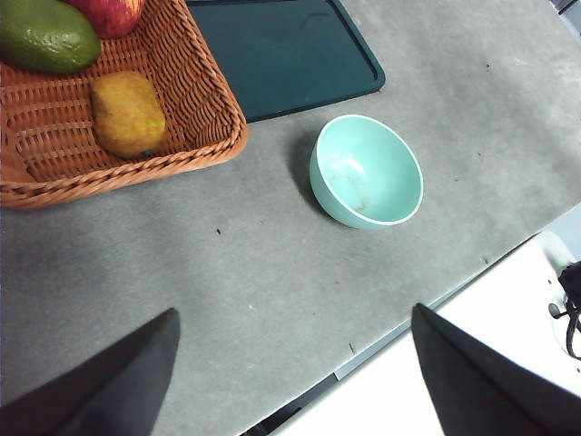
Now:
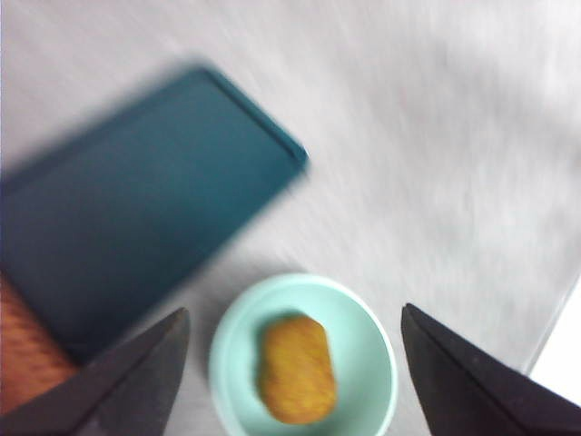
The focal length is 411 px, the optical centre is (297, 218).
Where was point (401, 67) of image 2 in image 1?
[457, 59]
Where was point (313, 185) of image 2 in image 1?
[383, 99]
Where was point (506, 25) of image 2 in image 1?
[533, 66]
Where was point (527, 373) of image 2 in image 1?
[493, 264]
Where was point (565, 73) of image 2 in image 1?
[565, 112]
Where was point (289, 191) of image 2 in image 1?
[367, 94]
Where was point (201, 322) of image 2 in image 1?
[297, 141]
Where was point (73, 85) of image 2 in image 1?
out of view
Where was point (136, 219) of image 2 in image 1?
[270, 65]
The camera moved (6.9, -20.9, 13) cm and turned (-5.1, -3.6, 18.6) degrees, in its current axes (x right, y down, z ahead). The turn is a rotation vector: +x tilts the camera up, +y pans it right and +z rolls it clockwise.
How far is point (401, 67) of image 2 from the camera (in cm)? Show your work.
Match in image 1: (457, 59)
Lens distortion: small
With the camera's turn undone = (457, 59) rotated by (5.1, 3.6, -18.6) degrees = (425, -39)
Shift in y = -39 - 67 = -106 px
Pixels from centre = -39 - 218 = -257 px
Depth = (focal length * move down - pixels from centre * move ahead) / shift = (411 * (-20.9) - (-257) * 13) / (-106) = (-8589.9 - (-3341)) / (-106) = -5248.9 / (-106) = 49.5 cm
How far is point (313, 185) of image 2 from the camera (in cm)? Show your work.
Match in image 1: (383, 99)
Lens distortion: small
With the camera's turn undone = (383, 99) rotated by (5.1, 3.6, -18.6) degrees = (362, 30)
Shift in y = 30 - 185 = -155 px
Pixels from centre = 30 - 218 = -188 px
Depth = (focal length * move down - pixels from centre * move ahead) / shift = (411 * (-20.9) - (-188) * 13) / (-155) = (-8589.9 - (-2444)) / (-155) = -6145.9 / (-155) = 39.7 cm
